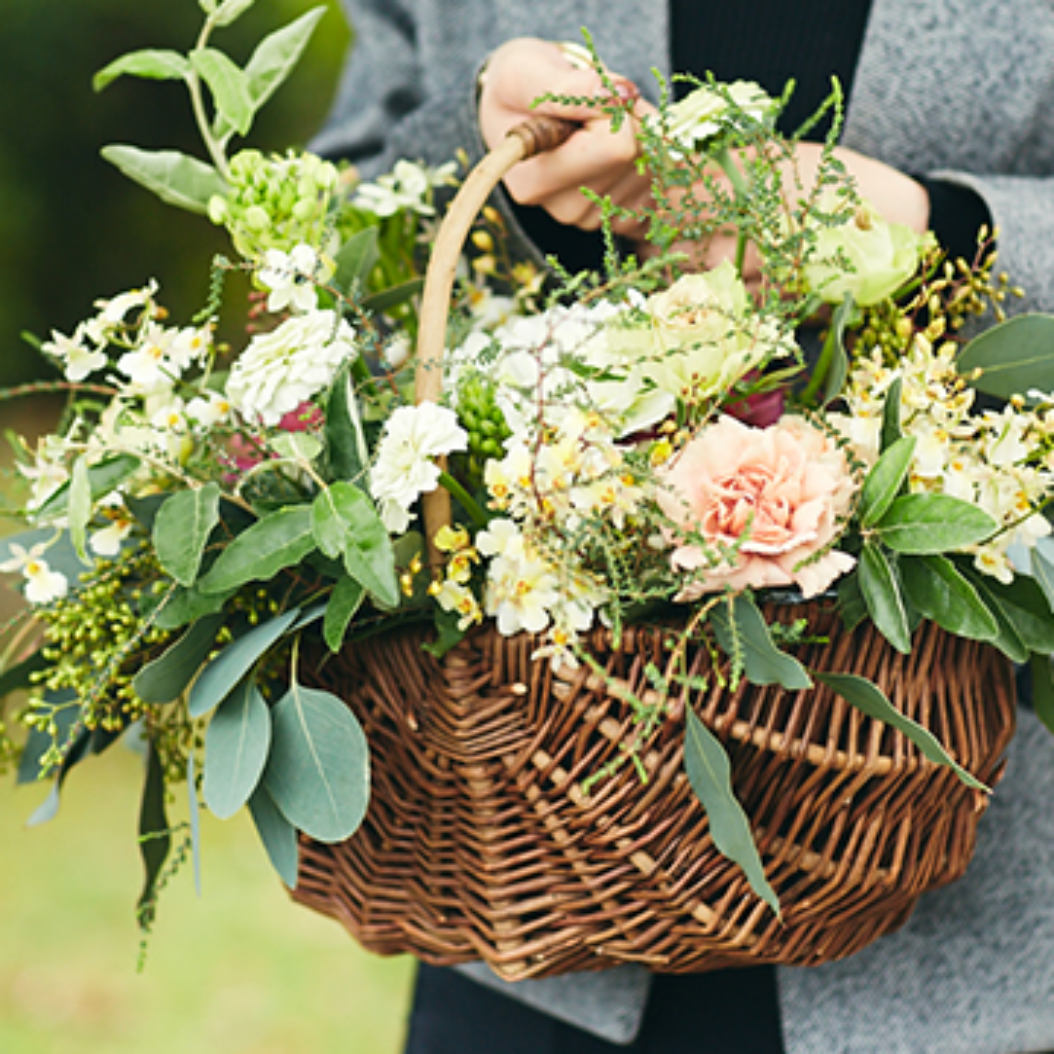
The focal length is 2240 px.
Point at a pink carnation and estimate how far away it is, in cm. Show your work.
Pixel: (760, 506)
Opposite edges: (661, 489), (839, 518)
Apparent size = sqrt((839 - 661)^2 + (518 - 489)^2) = 180 px
Real size: about 7.4 cm
Depth = focal length * real size / apparent size = 2240 * 7.4 / 180 = 92.1 cm
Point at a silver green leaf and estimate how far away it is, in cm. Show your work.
Pixel: (722, 807)
Opposite edges: (687, 705), (772, 909)
Apparent size = sqrt((772 - 687)^2 + (909 - 705)^2) = 221 px
Real size: about 9.1 cm
Depth = focal length * real size / apparent size = 2240 * 9.1 / 221 = 92.2 cm
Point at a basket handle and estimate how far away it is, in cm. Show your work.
Pixel: (445, 278)
Opposite edges: (433, 564), (515, 127)
Apparent size = sqrt((515 - 433)^2 + (564 - 127)^2) = 445 px
Real size: about 19.3 cm
Depth = focal length * real size / apparent size = 2240 * 19.3 / 445 = 97.2 cm
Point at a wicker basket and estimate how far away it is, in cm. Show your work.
Pixel: (635, 836)
Opposite edges: (308, 678), (973, 818)
Apparent size = sqrt((973 - 308)^2 + (818 - 678)^2) = 680 px
Real size: about 29.5 cm
Depth = focal length * real size / apparent size = 2240 * 29.5 / 680 = 97.2 cm
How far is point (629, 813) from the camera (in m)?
0.948
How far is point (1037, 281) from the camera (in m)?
1.083
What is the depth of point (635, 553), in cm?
94.9
